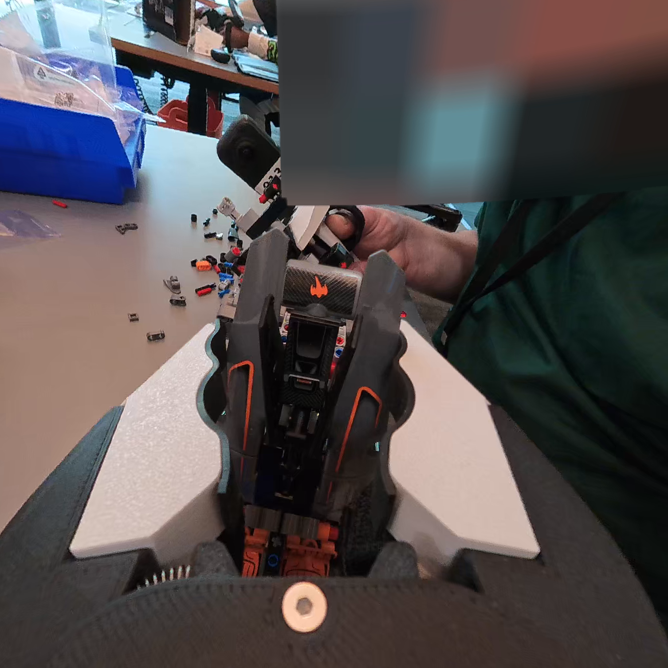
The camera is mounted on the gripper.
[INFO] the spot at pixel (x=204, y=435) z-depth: 7.7 centimetres
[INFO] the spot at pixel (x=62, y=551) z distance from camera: 5.3 centimetres
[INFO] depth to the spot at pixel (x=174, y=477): 6.7 centimetres
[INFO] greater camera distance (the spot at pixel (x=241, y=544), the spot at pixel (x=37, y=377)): The spot at pixel (x=37, y=377)
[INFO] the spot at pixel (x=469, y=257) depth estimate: 43.0 centimetres
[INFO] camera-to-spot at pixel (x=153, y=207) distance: 46.9 centimetres
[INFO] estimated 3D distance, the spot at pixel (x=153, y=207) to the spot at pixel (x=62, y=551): 50.1 centimetres
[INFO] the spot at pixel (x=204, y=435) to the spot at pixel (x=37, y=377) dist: 26.7 centimetres
